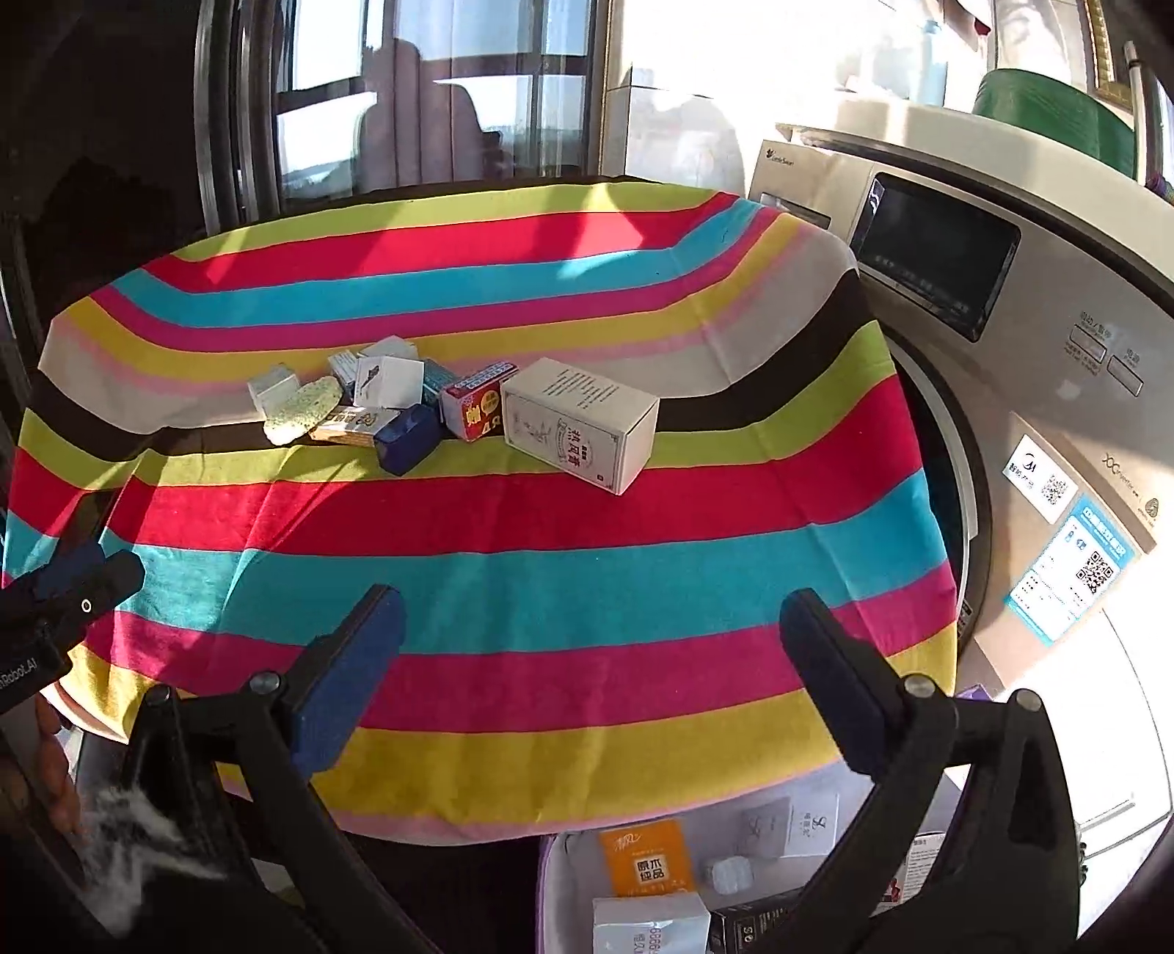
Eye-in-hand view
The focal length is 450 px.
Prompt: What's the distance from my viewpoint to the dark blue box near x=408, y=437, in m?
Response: 0.29 meters.

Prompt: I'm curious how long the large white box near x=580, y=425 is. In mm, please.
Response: 109 millimeters.

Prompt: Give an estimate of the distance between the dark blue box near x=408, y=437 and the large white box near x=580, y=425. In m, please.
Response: 0.12 meters.

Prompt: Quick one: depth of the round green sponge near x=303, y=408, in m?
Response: 0.30 meters.

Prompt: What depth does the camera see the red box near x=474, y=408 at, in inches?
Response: 12 inches.

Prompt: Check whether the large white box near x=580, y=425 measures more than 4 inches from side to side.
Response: No.

